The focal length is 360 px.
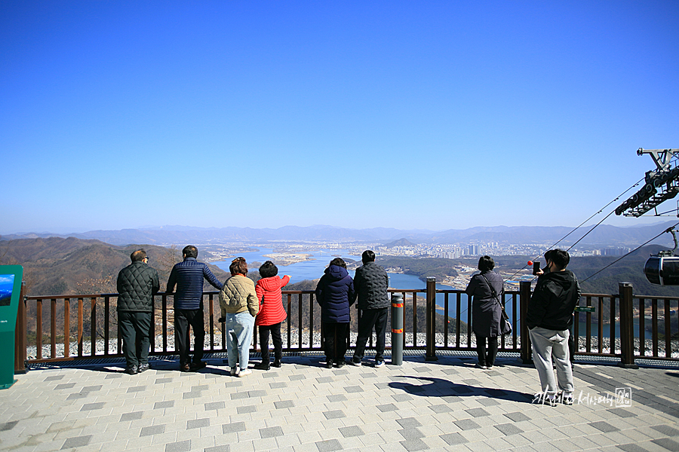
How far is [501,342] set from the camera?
6863 millimetres

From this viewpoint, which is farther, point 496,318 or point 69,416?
point 496,318

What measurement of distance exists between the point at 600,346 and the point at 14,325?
9.11 meters

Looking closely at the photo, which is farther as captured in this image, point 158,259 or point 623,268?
point 623,268

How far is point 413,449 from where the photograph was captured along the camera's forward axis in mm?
3473

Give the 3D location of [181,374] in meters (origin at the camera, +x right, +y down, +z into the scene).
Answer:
(-2.44, 2.30, 5.60)

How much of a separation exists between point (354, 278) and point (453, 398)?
236 cm

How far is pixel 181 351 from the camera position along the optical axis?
5.79 m

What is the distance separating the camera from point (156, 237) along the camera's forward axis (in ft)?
212

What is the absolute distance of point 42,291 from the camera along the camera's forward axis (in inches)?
1015

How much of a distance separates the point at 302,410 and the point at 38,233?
7325cm

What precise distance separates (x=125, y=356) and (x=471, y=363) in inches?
220

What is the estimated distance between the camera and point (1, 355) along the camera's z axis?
502 centimetres

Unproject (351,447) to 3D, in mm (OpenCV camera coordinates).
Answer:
(120, 2138, 3508)

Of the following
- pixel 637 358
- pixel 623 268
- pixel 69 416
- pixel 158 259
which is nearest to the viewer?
pixel 69 416

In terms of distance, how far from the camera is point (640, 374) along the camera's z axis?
18.5 feet

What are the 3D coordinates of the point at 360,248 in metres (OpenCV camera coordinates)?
(1.87, 2.00, 32.72)

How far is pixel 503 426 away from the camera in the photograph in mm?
3934

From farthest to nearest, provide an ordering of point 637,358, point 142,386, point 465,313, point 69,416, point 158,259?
point 158,259, point 465,313, point 637,358, point 142,386, point 69,416

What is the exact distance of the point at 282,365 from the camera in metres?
6.06

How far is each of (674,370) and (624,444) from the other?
3.51 meters

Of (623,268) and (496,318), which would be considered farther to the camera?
(623,268)

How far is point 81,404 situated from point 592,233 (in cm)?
5002
